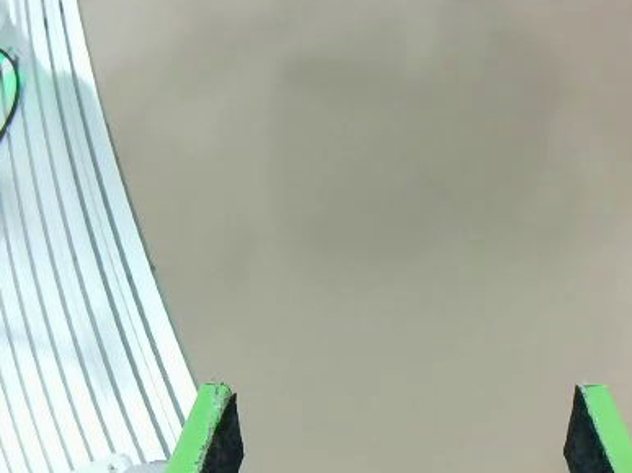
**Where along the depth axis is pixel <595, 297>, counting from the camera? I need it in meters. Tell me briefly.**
Around 0.417 m.

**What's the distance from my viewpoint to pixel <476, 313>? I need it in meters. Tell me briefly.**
Close to 0.430 m.

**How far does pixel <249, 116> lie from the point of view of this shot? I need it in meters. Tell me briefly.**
About 0.513 m from the camera.

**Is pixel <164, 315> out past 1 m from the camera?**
no

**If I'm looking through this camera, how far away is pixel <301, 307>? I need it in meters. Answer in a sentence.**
The camera is 0.453 m from pixel <301, 307>.

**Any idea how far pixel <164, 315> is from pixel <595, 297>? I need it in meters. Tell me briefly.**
approx 0.430 m

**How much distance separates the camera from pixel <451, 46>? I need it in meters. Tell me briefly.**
Estimated at 0.504 m.

